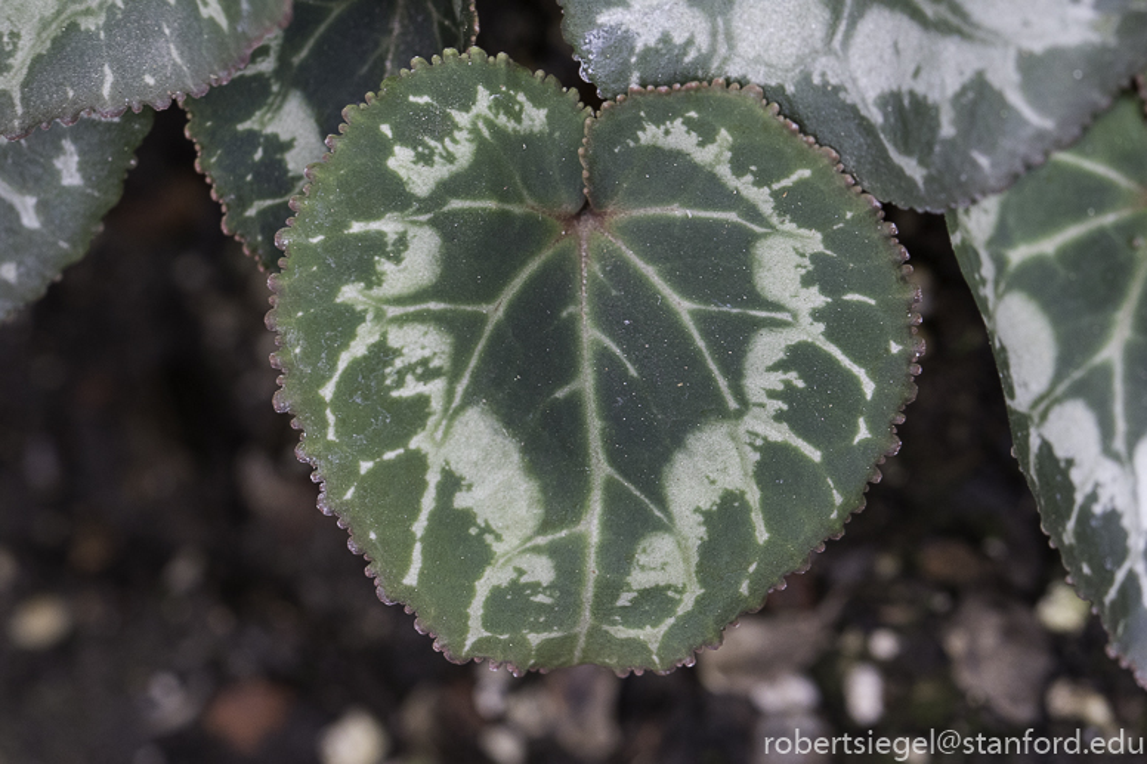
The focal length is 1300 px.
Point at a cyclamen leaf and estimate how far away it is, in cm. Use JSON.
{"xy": [584, 359], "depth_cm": 12.2}
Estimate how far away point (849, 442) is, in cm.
11.9
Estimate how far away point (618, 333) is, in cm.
12.2
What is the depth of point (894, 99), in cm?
12.2
